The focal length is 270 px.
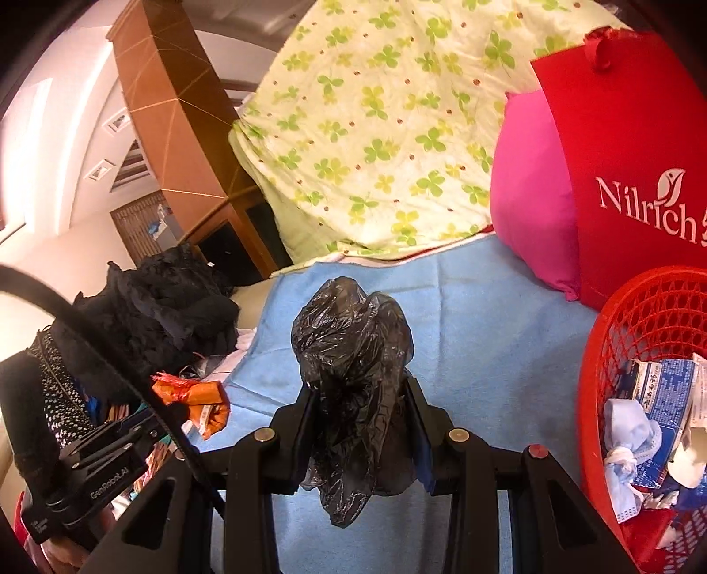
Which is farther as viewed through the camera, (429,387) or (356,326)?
(429,387)

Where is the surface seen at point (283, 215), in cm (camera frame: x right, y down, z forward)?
(-32.2, -41.9, 109.9)

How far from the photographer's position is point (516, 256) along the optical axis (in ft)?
1.615

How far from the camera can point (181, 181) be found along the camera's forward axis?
93.8 centimetres

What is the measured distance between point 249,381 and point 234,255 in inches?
29.34

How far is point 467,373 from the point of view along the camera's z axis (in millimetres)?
312

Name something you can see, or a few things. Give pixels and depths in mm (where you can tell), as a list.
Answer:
- red mesh basket [610, 353]
- crumpled black plastic bag [354, 353]: 112 mm

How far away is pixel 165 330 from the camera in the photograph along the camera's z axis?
26.08 inches

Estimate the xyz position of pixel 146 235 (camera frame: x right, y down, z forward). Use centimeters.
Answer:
(-359.7, -129.4, 344.0)

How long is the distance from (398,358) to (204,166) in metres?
1.181

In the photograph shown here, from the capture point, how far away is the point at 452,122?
69.8 centimetres

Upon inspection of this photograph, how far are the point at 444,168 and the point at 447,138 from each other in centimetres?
11.2

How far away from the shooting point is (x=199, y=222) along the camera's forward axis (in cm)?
100.0

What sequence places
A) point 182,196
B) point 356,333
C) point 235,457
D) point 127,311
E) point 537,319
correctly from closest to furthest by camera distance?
point 235,457 < point 356,333 < point 537,319 < point 127,311 < point 182,196

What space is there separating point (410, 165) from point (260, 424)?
884mm

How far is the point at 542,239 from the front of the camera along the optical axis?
33.4cm

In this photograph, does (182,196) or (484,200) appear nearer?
(484,200)

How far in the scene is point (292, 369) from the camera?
0.525 metres
